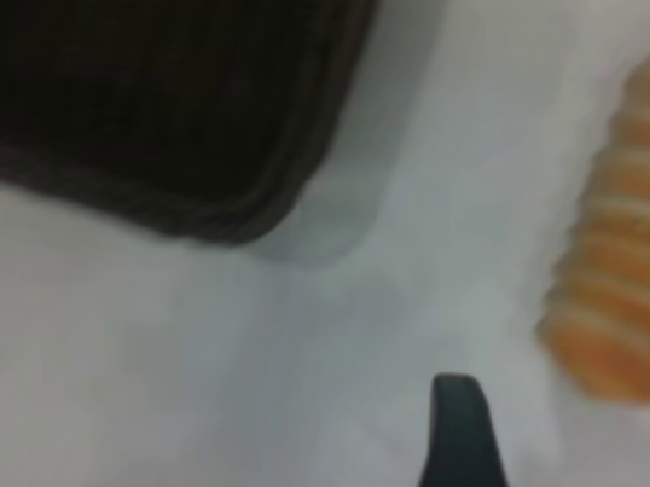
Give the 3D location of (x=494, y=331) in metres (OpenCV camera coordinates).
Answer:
(0.077, 0.040, 0.335)

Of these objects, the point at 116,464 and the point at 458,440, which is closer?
the point at 458,440

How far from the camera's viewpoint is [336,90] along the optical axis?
1.098 ft

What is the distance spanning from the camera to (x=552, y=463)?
0.318m

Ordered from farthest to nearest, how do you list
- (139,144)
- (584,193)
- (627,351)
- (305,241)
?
1. (139,144)
2. (305,241)
3. (584,193)
4. (627,351)

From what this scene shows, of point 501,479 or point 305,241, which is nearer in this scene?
point 501,479

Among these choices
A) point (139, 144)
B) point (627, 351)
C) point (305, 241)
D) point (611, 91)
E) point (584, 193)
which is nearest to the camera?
point (627, 351)

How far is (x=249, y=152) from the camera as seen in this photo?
381 millimetres

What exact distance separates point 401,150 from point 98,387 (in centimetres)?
20.5

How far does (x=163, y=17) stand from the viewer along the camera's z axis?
1.338 feet

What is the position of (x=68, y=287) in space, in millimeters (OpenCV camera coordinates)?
(-144, 24, 415)

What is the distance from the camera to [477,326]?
338 millimetres

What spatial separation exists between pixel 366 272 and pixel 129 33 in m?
0.191

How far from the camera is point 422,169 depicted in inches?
14.15

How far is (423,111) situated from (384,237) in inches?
2.59

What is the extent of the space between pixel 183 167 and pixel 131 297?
7.7 centimetres

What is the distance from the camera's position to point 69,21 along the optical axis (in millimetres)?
424

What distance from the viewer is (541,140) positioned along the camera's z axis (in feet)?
1.125

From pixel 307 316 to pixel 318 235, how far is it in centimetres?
4.1

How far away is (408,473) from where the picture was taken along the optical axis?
337mm

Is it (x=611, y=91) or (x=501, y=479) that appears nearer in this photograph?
(x=501, y=479)

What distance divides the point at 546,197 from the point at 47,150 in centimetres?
22.4

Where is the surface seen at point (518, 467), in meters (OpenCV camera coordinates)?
(0.085, 0.098, 0.322)
